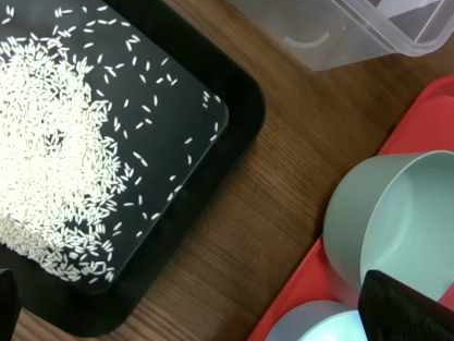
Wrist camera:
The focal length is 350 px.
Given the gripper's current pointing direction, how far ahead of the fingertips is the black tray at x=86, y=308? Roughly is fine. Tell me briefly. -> Around 0.09 meters to go.
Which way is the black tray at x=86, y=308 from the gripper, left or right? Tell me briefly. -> For the black tray at x=86, y=308, it's left.
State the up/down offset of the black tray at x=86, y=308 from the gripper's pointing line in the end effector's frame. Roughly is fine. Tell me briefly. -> About 0.11 meters down.
